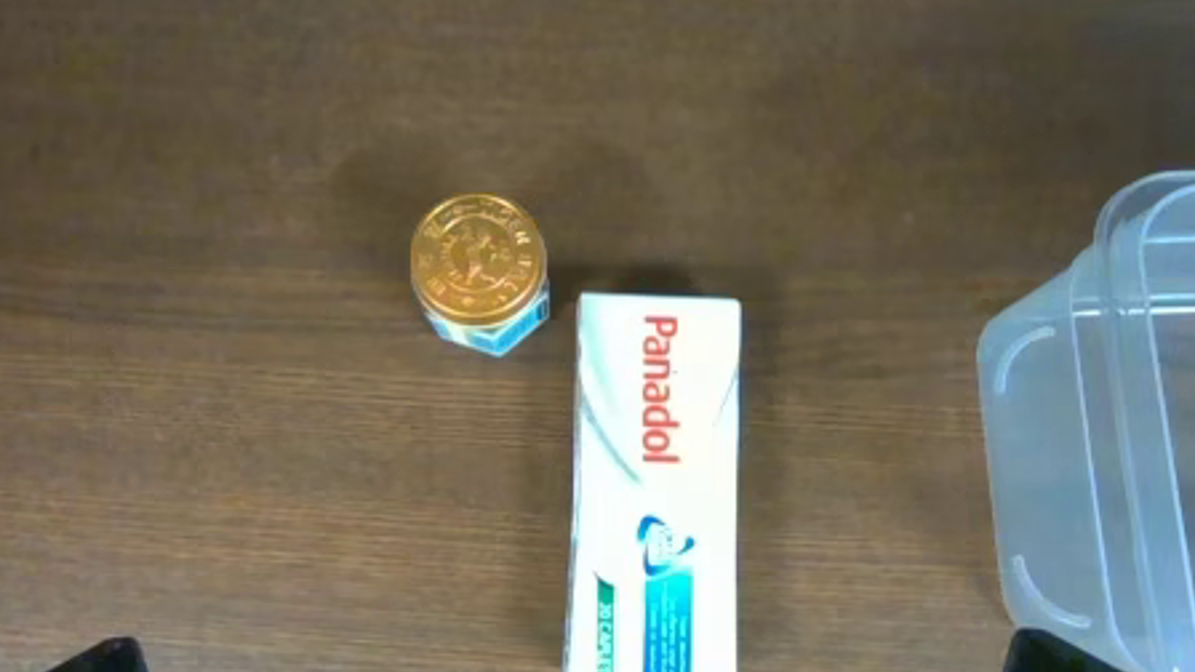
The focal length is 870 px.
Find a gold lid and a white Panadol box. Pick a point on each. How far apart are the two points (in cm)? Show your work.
Gold lid: at (478, 252), depth ≈ 25.1 cm
White Panadol box: at (649, 641), depth ≈ 25.1 cm
Gap across the image ≈ 12.3 cm
Depth gap = 25.1 - 25.1 = 0.0 cm
Total distance = sqrt(gap across the image^2 + depth gap^2) = sqrt(12.3^2 + 0.0^2) = 12.3 cm
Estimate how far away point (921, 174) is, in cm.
31.3
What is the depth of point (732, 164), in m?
0.313
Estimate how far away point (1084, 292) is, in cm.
23.7
